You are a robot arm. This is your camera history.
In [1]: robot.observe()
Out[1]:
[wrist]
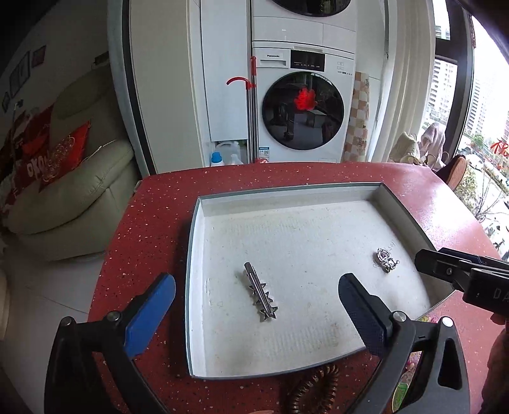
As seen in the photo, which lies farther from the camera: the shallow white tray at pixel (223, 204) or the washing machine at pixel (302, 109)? The washing machine.
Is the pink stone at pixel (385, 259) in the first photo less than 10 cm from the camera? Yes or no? No.
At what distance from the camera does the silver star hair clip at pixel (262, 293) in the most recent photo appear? 18.1 cm.
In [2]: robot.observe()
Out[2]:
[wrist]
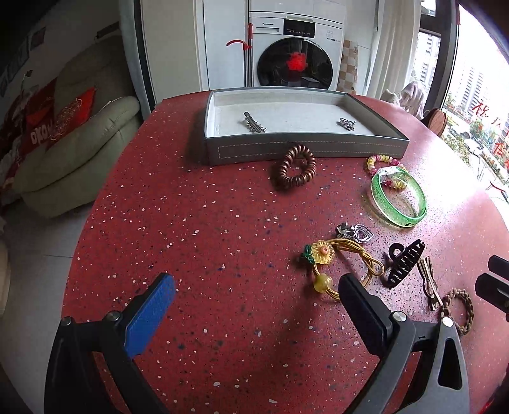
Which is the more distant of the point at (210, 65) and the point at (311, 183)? The point at (210, 65).
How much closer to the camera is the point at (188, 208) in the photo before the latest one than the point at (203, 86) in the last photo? 53.6 cm.
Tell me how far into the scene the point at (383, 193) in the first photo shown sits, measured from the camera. 27.5 cm.
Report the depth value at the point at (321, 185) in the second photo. 19.6 cm.
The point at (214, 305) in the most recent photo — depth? 12.4 cm.
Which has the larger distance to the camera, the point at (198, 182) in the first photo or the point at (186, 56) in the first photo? The point at (186, 56) in the first photo.
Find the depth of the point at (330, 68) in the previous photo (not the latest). 80.1 cm.
